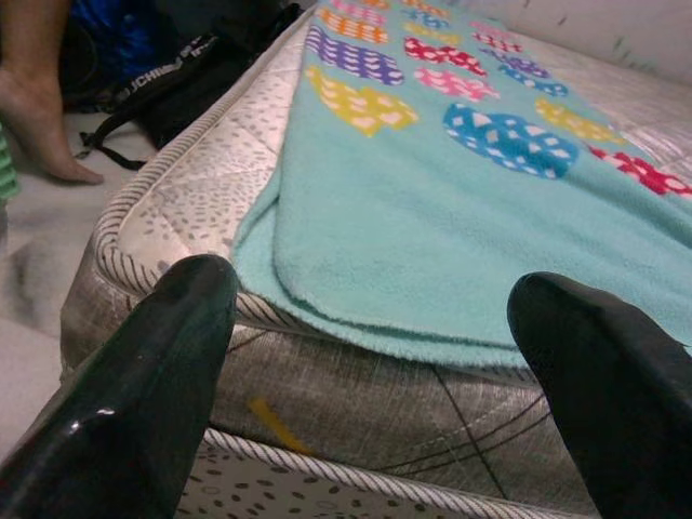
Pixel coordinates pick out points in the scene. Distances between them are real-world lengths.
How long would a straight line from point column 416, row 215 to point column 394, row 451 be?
5.8 inches
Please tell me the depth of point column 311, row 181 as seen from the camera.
11.3 inches
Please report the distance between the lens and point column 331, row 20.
27.2 inches
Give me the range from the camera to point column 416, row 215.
11.4 inches
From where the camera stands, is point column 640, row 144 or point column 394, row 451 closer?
Point column 394, row 451
